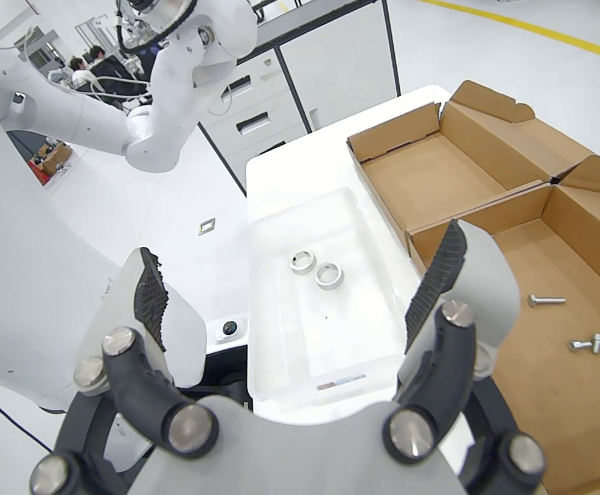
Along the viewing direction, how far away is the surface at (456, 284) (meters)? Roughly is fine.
I'd estimate 0.08 m.

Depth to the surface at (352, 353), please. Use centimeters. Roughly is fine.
About 42 cm from the camera.

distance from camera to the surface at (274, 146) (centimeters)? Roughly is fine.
Maybe 117 cm.

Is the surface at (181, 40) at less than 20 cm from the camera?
No

